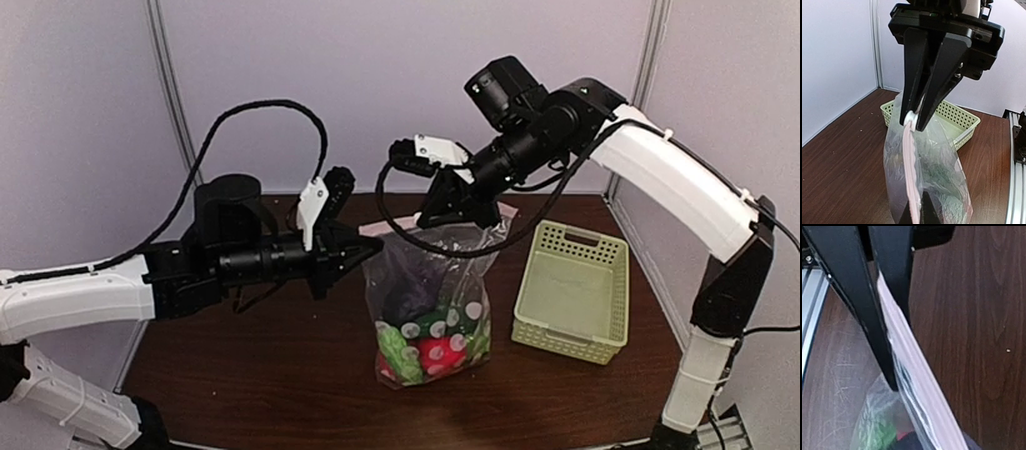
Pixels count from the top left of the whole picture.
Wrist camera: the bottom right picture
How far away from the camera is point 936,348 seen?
1.408 feet

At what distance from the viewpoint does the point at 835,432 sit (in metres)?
0.387

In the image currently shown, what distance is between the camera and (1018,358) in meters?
0.416

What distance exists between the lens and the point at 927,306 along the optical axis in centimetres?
45.9

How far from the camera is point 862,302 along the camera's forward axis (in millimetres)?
105

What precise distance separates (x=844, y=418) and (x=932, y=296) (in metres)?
0.219

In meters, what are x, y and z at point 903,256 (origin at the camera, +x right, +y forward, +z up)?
(-0.004, 0.105, 0.028)

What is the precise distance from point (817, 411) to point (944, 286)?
0.858ft

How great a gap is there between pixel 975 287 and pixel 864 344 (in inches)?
7.51

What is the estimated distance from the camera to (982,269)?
1.590ft

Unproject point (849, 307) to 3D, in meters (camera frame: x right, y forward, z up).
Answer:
(-0.023, 0.109, 0.011)

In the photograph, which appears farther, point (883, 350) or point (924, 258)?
point (924, 258)

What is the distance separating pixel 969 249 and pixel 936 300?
118 mm

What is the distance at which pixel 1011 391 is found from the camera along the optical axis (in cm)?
39.7

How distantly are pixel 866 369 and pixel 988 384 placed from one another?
6.59 inches

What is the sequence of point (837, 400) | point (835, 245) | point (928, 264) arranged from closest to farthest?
point (835, 245) < point (837, 400) < point (928, 264)

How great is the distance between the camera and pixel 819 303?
18.59 inches

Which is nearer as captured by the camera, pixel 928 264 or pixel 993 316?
pixel 993 316

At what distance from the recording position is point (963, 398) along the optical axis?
0.396 meters

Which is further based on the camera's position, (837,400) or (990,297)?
(990,297)

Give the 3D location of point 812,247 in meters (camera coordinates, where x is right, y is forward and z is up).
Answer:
(-0.037, 0.104, 0.032)

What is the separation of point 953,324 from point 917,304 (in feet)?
0.207

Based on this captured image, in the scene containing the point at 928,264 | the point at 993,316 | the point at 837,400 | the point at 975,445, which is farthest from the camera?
the point at 928,264
